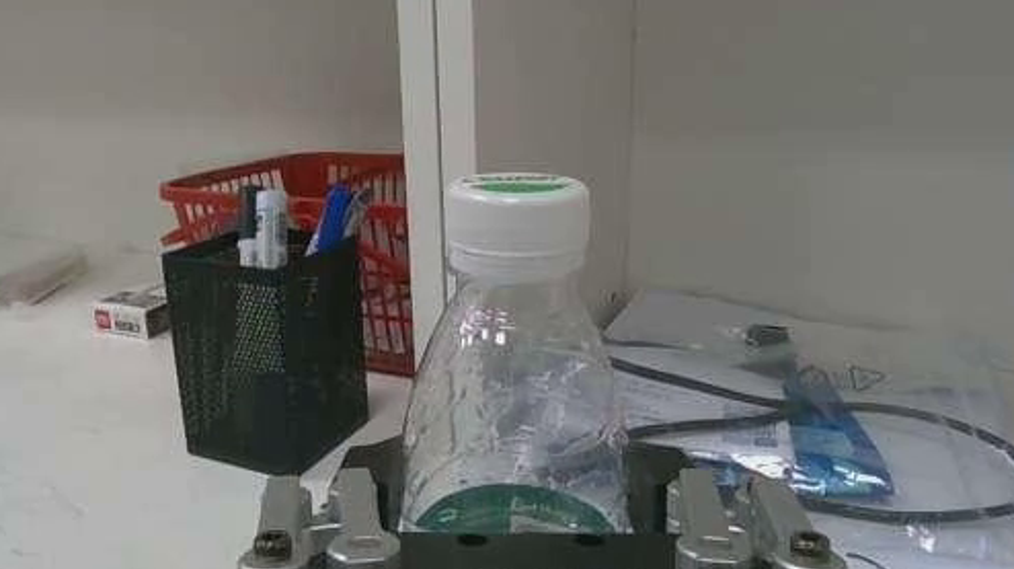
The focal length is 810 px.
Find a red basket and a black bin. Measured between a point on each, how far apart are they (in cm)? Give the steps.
Red basket: at (206, 200), depth ≈ 52.3 cm
Black bin: at (265, 339), depth ≈ 38.4 cm
Difference in the image plane ≈ 11.0 cm
Depth difference = 52.3 − 38.4 = 13.9 cm
Straight-line distance = √(difference in the image plane² + depth difference²) = √(11.0² + 13.9²) = 17.7 cm
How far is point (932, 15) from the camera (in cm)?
47.3
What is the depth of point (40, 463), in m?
0.422
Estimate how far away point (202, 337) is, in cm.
40.1
